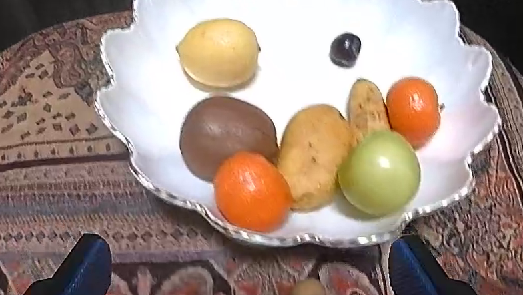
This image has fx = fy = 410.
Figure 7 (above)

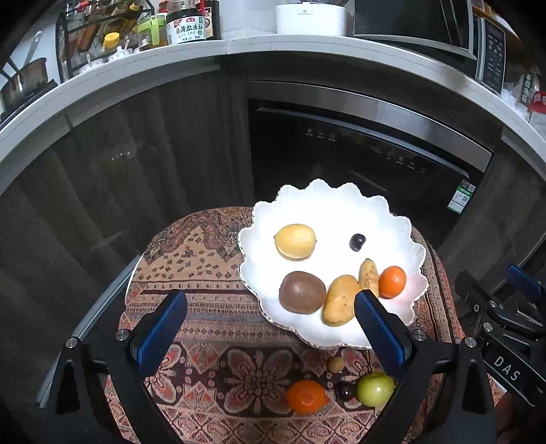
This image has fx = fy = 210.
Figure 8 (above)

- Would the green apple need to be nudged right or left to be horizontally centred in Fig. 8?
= left
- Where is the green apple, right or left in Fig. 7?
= right
